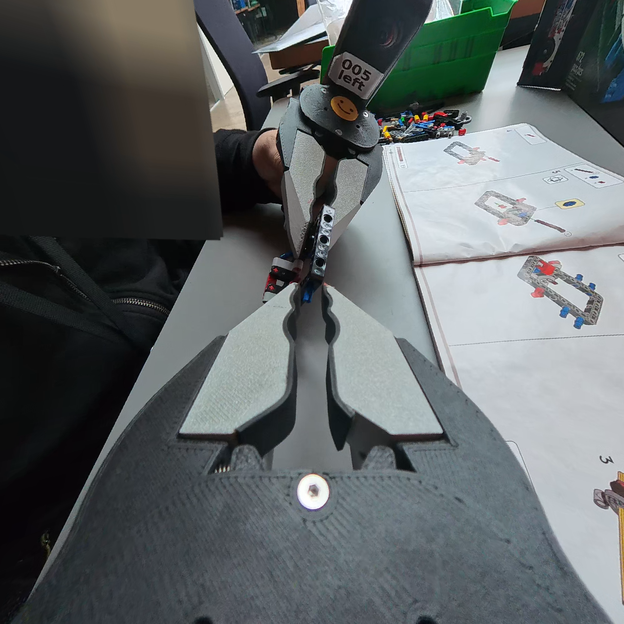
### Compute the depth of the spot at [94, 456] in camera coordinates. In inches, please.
~10.1 inches

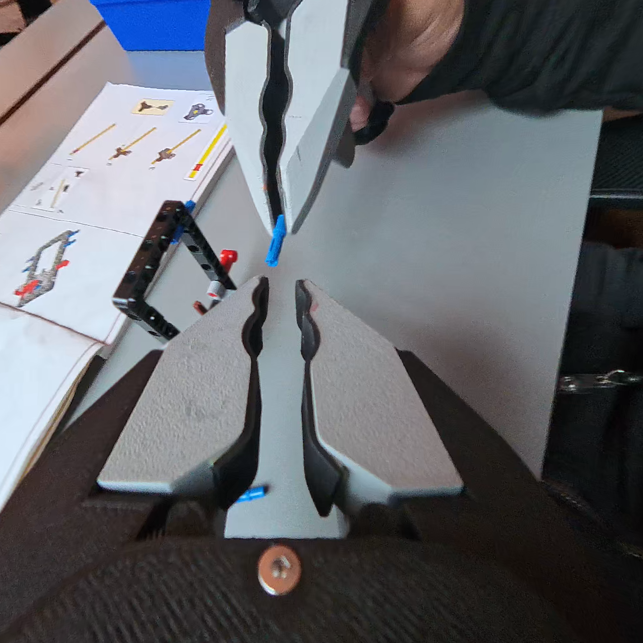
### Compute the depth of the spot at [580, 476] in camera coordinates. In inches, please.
~8.1 inches

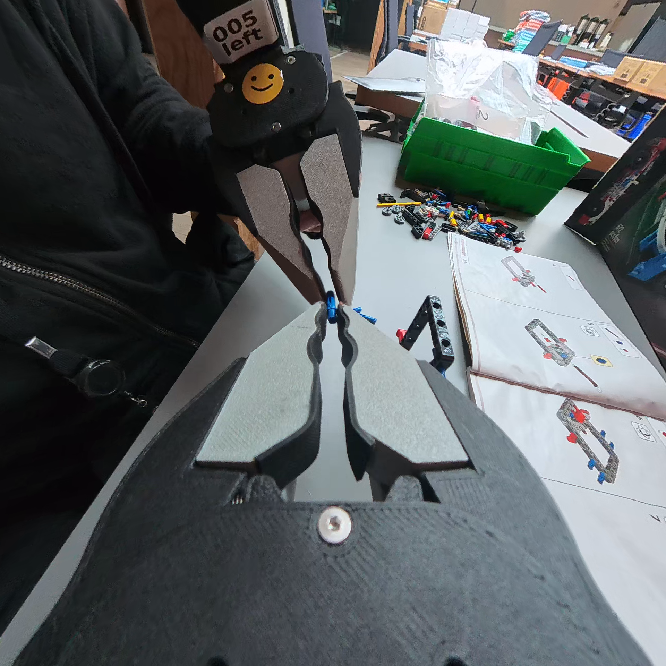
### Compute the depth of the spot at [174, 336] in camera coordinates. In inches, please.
~11.1 inches

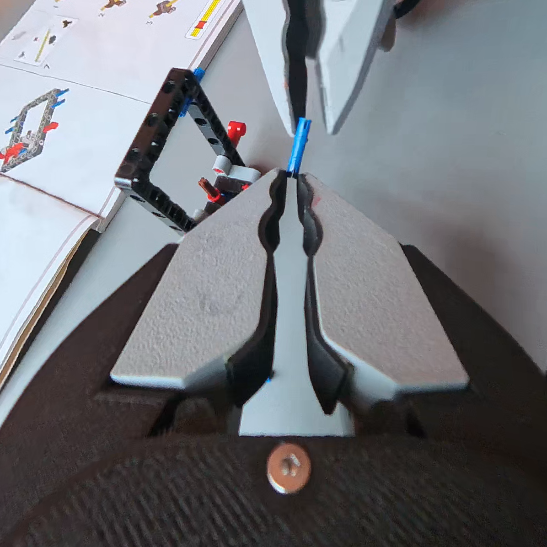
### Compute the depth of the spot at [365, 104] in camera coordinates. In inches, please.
~8.4 inches

